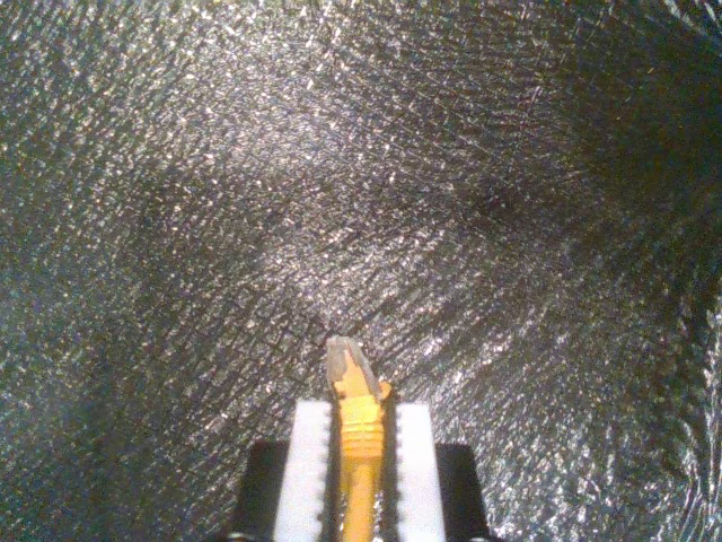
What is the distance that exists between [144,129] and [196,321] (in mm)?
87

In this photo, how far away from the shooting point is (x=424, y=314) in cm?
31.6

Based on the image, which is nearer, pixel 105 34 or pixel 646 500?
pixel 105 34

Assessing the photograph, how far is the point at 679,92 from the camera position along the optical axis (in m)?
0.337

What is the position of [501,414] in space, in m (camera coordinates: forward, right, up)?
(0.320, 0.061, -0.068)

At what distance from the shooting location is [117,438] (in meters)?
0.298

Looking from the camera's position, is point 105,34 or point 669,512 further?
point 669,512

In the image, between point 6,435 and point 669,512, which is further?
point 669,512

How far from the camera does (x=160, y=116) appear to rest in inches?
11.94

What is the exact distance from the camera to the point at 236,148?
1.009ft

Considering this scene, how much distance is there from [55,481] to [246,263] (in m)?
0.122

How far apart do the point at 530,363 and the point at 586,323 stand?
33 mm

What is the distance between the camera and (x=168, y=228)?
30.3cm

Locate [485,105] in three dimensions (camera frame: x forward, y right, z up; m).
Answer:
(0.324, 0.055, 0.077)

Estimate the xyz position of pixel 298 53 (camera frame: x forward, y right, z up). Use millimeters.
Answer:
(312, -32, 97)

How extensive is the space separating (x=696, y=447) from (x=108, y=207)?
0.294 m

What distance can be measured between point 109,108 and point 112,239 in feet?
0.187

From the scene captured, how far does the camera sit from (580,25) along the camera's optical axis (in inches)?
13.03

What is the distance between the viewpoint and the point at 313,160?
1.026ft

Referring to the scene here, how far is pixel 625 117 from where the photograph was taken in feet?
1.091

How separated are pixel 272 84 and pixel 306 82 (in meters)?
0.015
